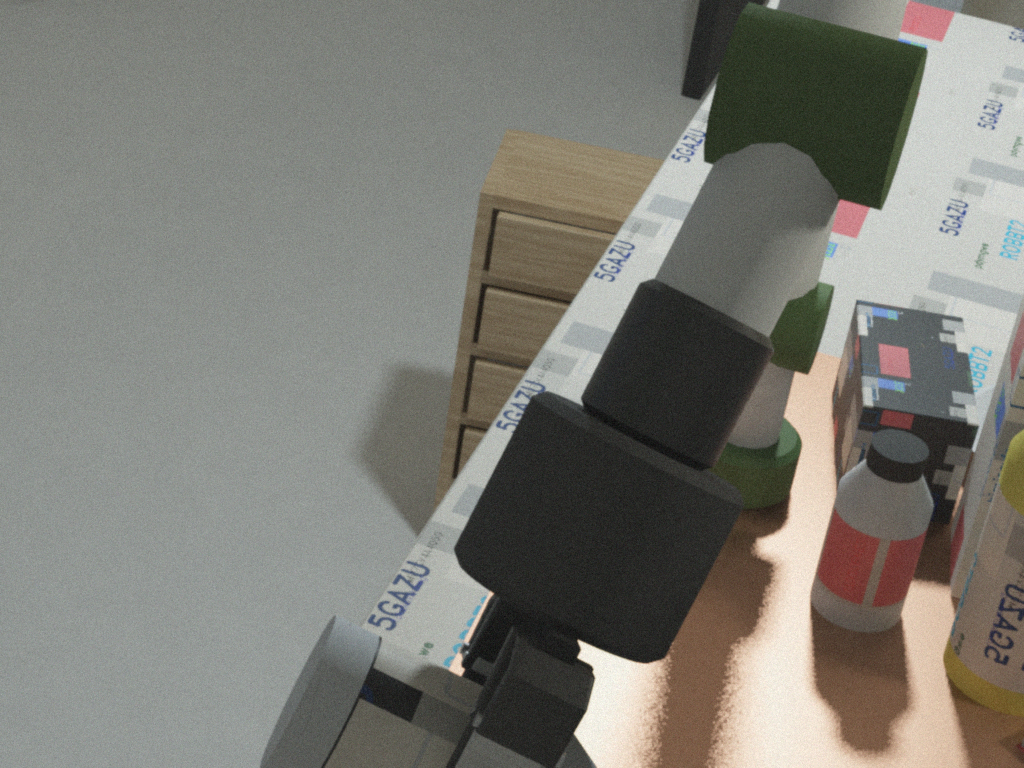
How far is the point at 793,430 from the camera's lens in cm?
123.3

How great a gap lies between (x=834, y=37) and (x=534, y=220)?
1.654m

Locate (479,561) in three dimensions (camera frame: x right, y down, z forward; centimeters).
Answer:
(-1.0, 5.4, 65.1)

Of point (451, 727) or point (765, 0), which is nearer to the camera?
point (451, 727)

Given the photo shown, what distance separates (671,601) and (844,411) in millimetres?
641

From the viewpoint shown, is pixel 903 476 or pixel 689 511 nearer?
pixel 689 511

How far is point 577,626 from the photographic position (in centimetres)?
63.8

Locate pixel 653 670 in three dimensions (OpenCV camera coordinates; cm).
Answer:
(7.2, 14.5, 109.0)

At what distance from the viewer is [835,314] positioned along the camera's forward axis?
1.428 m

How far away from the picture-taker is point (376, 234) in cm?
318.5

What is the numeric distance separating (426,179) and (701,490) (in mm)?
2743

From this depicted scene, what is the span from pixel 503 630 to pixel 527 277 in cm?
163.8

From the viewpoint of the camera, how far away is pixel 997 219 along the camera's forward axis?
1582mm

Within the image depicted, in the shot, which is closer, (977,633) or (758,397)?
(977,633)

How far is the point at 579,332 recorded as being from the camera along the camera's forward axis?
1363 millimetres

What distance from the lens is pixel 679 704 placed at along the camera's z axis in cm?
107.1

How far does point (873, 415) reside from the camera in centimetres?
120.3
